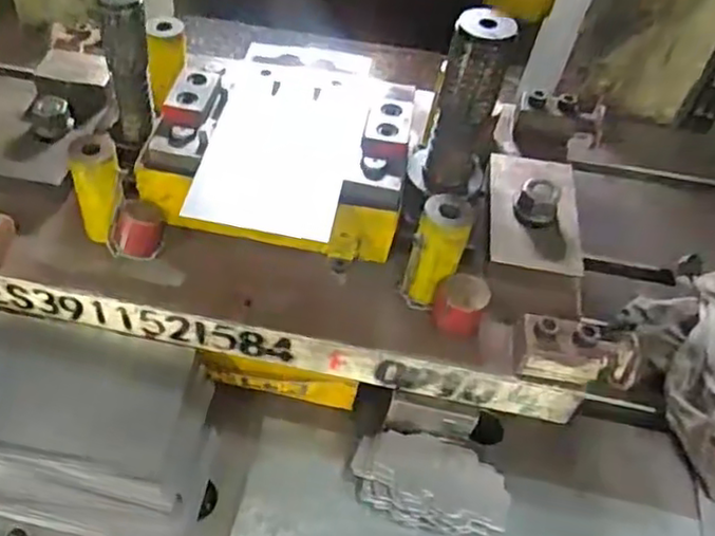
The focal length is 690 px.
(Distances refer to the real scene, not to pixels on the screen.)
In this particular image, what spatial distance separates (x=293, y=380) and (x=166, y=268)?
0.525ft

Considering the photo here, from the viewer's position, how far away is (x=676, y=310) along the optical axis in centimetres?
80.6

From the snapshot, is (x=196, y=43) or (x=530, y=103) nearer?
(x=530, y=103)

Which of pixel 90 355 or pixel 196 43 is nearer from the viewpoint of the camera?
pixel 90 355

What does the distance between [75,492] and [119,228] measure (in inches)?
9.21

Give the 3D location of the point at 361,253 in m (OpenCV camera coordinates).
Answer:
(0.002, -0.013, 0.641)

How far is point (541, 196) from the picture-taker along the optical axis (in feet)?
2.212

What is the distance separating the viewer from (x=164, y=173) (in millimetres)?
610

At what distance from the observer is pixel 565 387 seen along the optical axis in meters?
0.582

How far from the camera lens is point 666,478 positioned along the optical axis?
0.692 meters

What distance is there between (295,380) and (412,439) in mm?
120

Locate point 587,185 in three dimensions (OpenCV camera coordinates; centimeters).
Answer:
(31.0, -11.2, 101.6)

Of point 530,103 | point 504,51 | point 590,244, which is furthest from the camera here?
point 590,244

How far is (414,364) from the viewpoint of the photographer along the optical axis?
1.937 ft

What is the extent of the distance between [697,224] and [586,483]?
48.2cm

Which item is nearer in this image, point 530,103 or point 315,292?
point 315,292

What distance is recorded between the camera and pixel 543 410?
23.89 inches

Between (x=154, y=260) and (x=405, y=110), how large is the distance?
0.267 m

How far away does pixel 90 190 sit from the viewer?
57.5 cm

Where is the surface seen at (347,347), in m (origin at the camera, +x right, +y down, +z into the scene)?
(-0.010, 0.068, 0.594)

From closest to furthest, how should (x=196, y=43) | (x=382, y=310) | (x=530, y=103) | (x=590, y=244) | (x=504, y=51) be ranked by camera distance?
(x=504, y=51)
(x=382, y=310)
(x=530, y=103)
(x=590, y=244)
(x=196, y=43)

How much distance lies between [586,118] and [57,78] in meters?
0.568

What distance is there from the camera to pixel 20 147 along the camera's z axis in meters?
0.672
